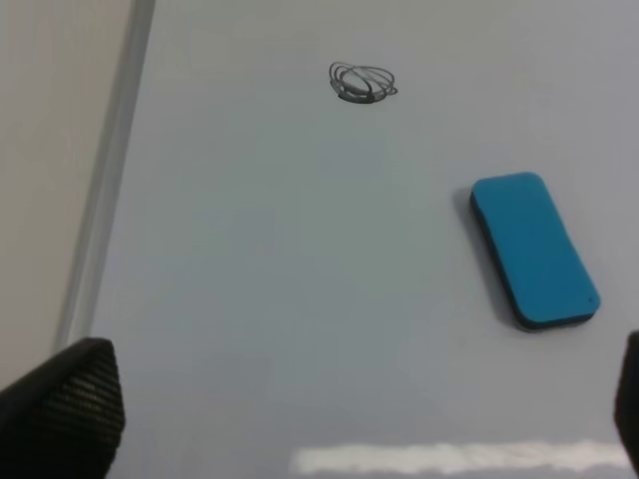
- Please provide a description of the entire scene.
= A pale, smooth surface fills most of the view, with a blue rectangular object on the right and a small tangle of thin dark loops near the top. Dark, blurred shapes, probably the gripper's fingers, appear at the lower left and right edges. A bright white strip runs along part of the bottom of the image.
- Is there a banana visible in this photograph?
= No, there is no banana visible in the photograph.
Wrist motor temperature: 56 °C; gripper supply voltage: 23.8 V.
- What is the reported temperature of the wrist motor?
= The reported wrist motor temperature is 56 °C.
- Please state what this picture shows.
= The picture shows a blue, rounded rectangular object with a dark underside and a small bundle of thin, dark, looped strands on a pale surface.
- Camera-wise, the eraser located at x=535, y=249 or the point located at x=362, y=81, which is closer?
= eraser
